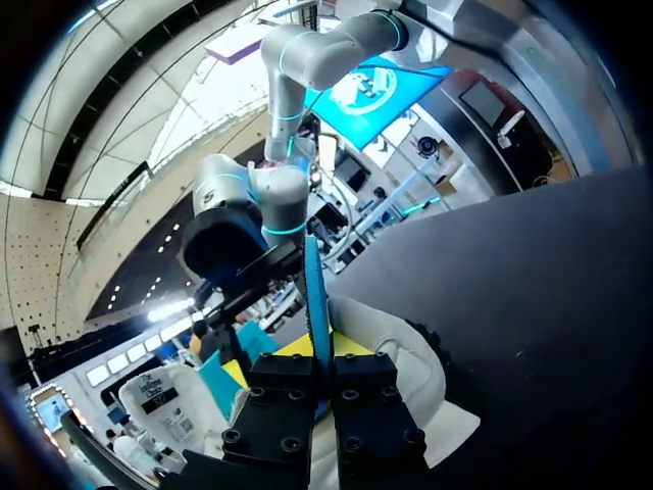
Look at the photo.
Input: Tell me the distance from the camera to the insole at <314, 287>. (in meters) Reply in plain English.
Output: From where the picture was taken, the insole at <314, 287> is about 0.11m away.
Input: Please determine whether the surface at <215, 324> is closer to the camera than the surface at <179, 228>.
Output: yes
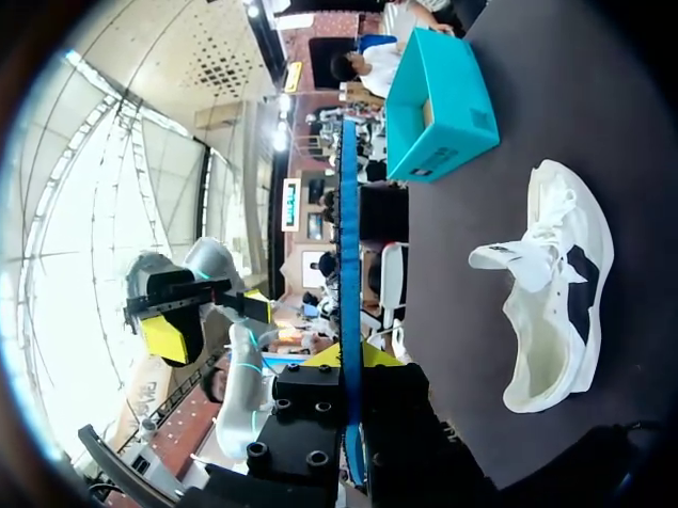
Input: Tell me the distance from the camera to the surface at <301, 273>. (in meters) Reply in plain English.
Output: From where the picture was taken, the surface at <301, 273> is about 7.10m away.
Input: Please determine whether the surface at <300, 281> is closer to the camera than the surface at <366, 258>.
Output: no
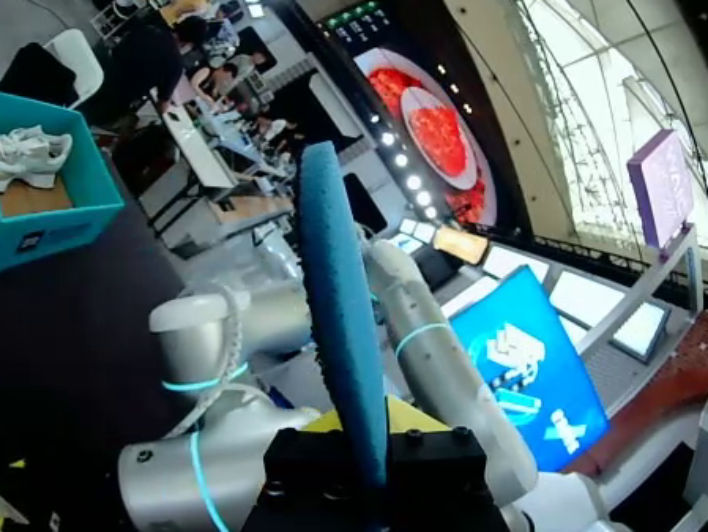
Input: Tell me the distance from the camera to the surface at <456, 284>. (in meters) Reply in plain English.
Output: From where the picture was taken, the surface at <456, 284> is about 5.62m away.
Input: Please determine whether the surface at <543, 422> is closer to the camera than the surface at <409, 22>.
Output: yes
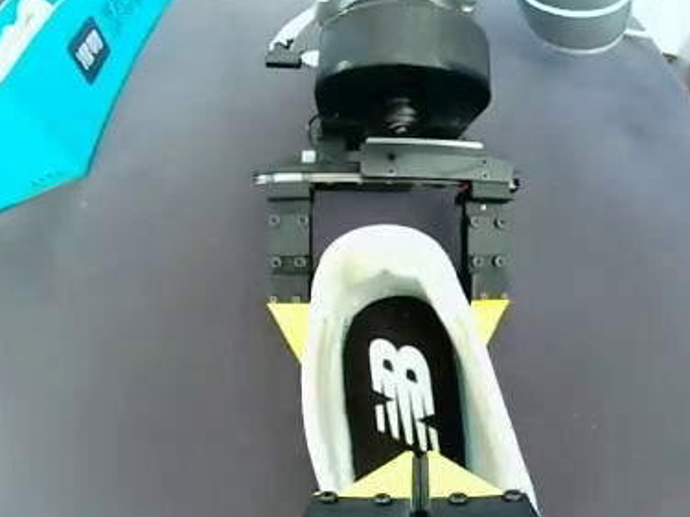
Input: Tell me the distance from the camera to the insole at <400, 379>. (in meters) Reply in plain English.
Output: From where the picture was taken, the insole at <400, 379> is about 0.18m away.
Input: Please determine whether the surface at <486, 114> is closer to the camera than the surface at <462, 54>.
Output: no
